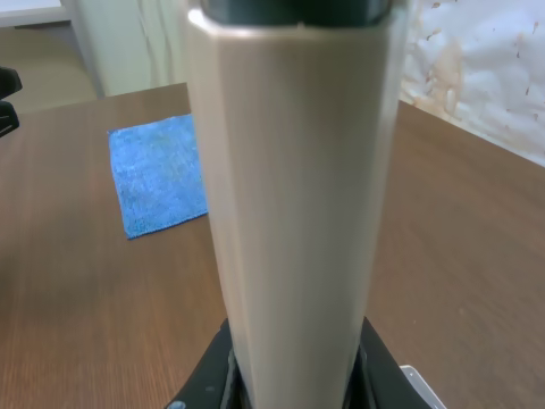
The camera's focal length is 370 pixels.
Q: What distance is the spot at (x=501, y=200) from the camera at?
A: approx. 40.1 centimetres
Q: Where along the depth axis is the spot at (x=130, y=156), counting from the camera?
A: approx. 54.9 centimetres
Q: Pick the farther one: the spot at (x=212, y=344) or the spot at (x=454, y=116).
A: the spot at (x=454, y=116)
Q: Roughly how far is the spot at (x=399, y=114) from the spot at (x=454, y=116) in the actual scene?
A: approx. 8.8 centimetres
